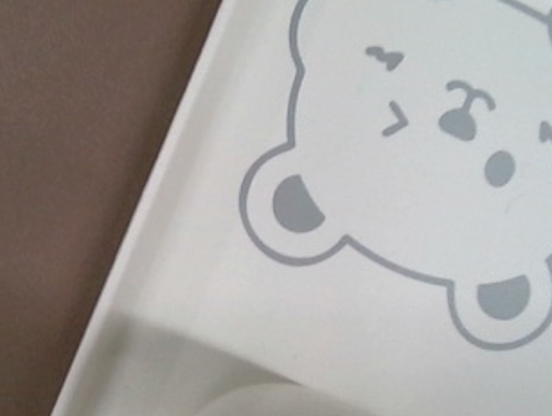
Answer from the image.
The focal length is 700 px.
**Question:** Please tell me the depth of point column 0, row 276 as seen from the camera. Report lengths in meters.
**Answer:** 0.177

**Question:** how far away is point column 454, row 375 from point column 220, row 168
Report lengths in meters.
**Answer:** 0.086

**Question:** Find the distance between point column 240, row 103 and the camera. Report lengths in meters.
**Answer:** 0.186

**Question:** I'd like the distance from the camera to point column 446, row 78. Report lengths in meters.
**Answer:** 0.196

**Question:** distance camera point column 106, row 143
Report lengths in meters.
**Answer:** 0.183

**Question:** What's the spatial distance between point column 0, row 276 and point column 446, row 78 in meters?
**Answer:** 0.129

**Question:** I'd like the distance from the camera to point column 220, row 168. Report lengths in meters.
**Answer:** 0.185

